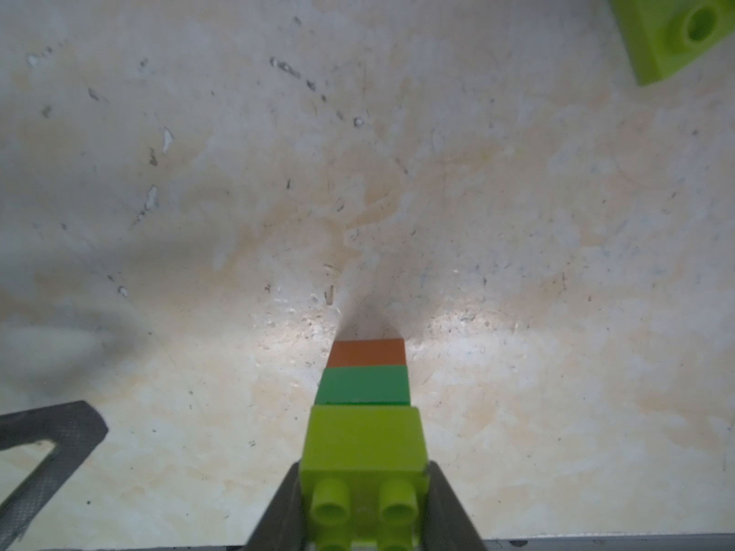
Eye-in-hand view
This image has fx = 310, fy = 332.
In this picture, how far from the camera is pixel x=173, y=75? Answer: roughly 4.3 in
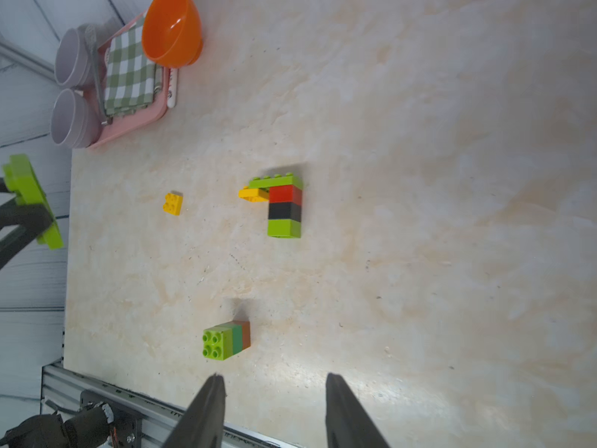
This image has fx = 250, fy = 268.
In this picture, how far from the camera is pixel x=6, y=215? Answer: roughly 5.7 in
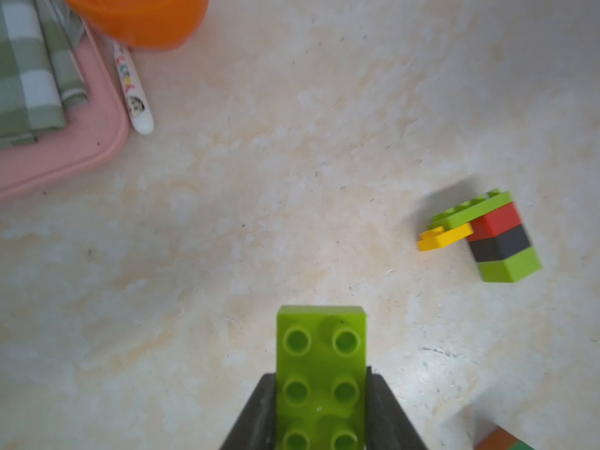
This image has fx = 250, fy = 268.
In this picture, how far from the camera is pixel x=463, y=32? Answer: roughly 10.3 in
